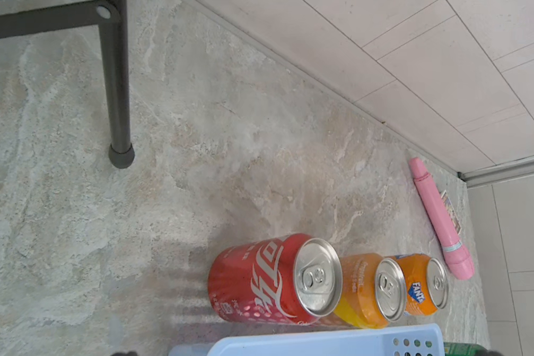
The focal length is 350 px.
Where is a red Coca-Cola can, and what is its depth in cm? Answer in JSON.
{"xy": [274, 279], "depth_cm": 25.5}
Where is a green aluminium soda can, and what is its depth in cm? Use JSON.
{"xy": [462, 352], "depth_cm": 45.6}
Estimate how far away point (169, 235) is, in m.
0.306
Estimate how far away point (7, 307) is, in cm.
22.2
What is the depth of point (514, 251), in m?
0.800
